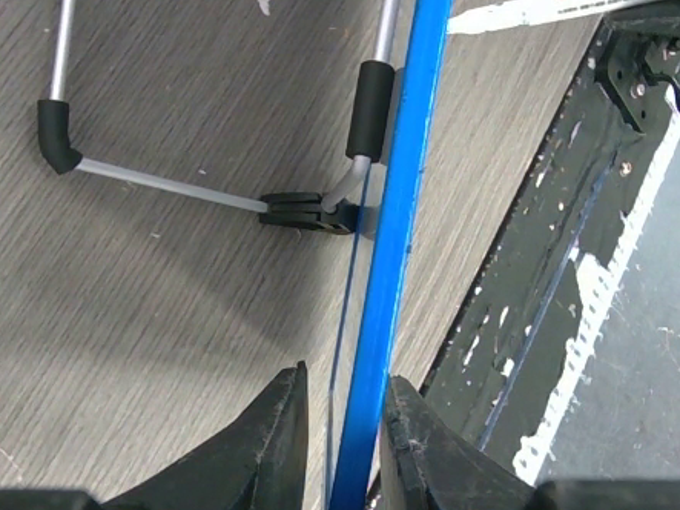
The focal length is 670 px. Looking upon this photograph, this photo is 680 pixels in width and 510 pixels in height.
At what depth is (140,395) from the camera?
0.277m

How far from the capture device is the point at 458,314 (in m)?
0.393

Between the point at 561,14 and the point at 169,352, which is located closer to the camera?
the point at 561,14

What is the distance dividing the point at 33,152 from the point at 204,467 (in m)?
0.201

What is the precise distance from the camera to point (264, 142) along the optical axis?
0.309 metres

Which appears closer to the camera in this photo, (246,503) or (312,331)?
(246,503)

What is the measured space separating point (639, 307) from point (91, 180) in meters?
0.416

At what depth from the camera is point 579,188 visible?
1.492 feet

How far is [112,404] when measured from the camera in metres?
0.270

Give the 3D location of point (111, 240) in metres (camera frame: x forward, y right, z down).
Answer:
(0.268, -0.092, -0.005)

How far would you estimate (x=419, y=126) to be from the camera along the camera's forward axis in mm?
109

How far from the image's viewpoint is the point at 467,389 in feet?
1.301

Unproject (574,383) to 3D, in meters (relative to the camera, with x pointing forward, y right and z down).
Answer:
(0.460, 0.166, 0.091)

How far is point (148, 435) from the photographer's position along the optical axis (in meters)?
0.279

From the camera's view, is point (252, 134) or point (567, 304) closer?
point (252, 134)

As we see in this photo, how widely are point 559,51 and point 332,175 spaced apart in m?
0.202

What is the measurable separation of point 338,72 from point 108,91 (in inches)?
4.50

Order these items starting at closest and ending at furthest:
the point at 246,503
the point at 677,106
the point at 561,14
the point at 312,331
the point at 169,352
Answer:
the point at 246,503 < the point at 561,14 < the point at 169,352 < the point at 312,331 < the point at 677,106

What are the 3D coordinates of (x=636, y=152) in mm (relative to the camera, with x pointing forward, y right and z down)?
(495, 221, -75)

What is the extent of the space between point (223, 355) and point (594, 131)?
1.021 feet

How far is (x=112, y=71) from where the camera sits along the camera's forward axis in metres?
0.268

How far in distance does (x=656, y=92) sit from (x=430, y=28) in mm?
457

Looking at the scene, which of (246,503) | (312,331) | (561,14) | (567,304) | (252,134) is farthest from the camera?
(567,304)
